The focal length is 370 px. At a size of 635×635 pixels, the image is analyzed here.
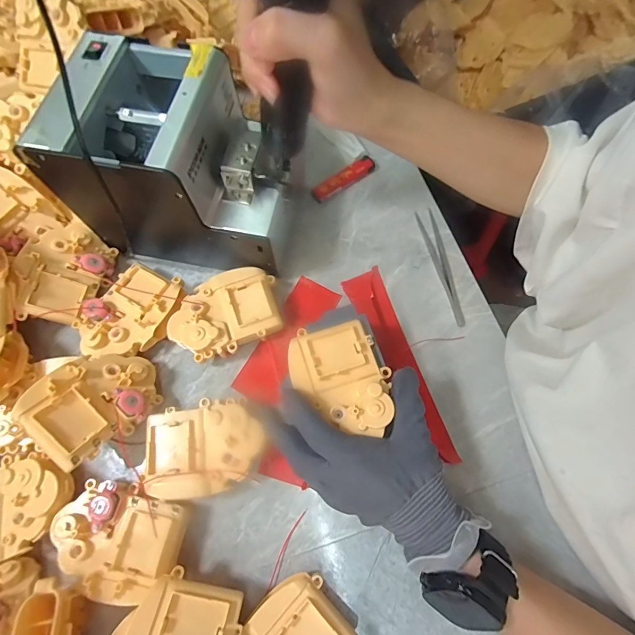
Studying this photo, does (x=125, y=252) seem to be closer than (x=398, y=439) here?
No

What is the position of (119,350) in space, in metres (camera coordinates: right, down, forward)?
(-0.175, 0.029, 0.331)

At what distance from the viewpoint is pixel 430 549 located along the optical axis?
246mm

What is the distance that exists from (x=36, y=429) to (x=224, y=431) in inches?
5.18

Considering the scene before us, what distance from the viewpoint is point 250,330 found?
33.4cm

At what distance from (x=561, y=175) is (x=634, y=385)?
0.506 ft

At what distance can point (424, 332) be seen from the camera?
1.177 ft

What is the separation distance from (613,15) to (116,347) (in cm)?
88.8

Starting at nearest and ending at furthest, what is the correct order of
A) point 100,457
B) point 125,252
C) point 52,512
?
point 52,512
point 100,457
point 125,252

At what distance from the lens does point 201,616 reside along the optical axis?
0.819 ft

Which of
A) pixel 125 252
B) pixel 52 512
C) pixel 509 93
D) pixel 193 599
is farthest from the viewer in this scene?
pixel 509 93

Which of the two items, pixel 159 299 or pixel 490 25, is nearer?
pixel 159 299

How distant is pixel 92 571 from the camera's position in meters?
0.27

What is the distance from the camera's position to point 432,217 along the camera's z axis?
40.7 centimetres

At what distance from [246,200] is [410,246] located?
17.7 centimetres

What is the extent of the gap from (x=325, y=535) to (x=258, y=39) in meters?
0.34

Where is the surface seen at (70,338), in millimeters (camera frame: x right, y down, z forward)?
(-245, 21, 371)

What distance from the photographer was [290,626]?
25.5cm

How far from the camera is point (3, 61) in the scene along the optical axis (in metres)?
0.37

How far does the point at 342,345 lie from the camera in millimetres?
298

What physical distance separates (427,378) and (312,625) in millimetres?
207

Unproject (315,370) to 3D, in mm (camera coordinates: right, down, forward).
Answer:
(-2, 42, 291)

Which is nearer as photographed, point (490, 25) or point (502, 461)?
point (502, 461)
